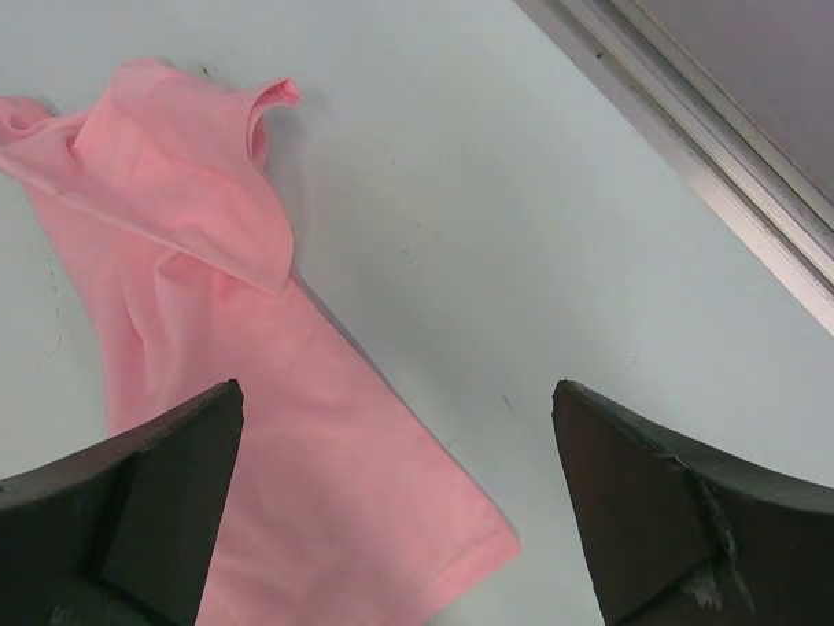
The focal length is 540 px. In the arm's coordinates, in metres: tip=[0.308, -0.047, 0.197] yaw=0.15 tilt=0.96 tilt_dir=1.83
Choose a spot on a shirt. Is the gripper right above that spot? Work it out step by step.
Shirt: pixel (218, 345)
Going straight down, the gripper lands at: (447, 380)
Gap right in the image: about -0.145 m
Gap up in the image: about 0.022 m
Image right, in the arm's axes = (cos(yaw), sin(yaw)) = (cos(0.15), sin(0.15)) = (0.989, 0.149)
Image up, in the arm's axes = (-sin(yaw), cos(yaw)) = (-0.149, 0.989)
Move = gap right * image right + gap up * image up = -0.145 * (0.989, 0.149) + 0.022 * (-0.149, 0.989) = (-0.147, 0.000) m
New position = tip + move = (0.308, -0.047) + (-0.147, 0.000) = (0.161, -0.047) m
Length of the move = sqrt((-0.147)^2 + 0.000^2) = 0.147 m
Lined up (within 0.02 m)? 0.147 >= 0.02, so no
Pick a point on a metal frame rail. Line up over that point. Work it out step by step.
Metal frame rail: pixel (697, 124)
Going straight down, the gripper lands at: (447, 380)
Gap right in the image: about 0.154 m
Gap up in the image: about 0.156 m
Image right, in the arm's axes = (cos(yaw), sin(yaw)) = (cos(0.15), sin(0.15)) = (0.989, 0.149)
Image up, in the arm's axes = (-sin(yaw), cos(yaw)) = (-0.149, 0.989)
Move = gap right * image right + gap up * image up = 0.154 * (0.989, 0.149) + 0.156 * (-0.149, 0.989) = (0.129, 0.177) m
New position = tip + move = (0.308, -0.047) + (0.129, 0.177) = (0.437, 0.130) m
Length of the move = sqrt(0.129^2 + 0.177^2) = 0.219 m
Lined up already (within 0.02 m)? 0.219 >= 0.02, so no
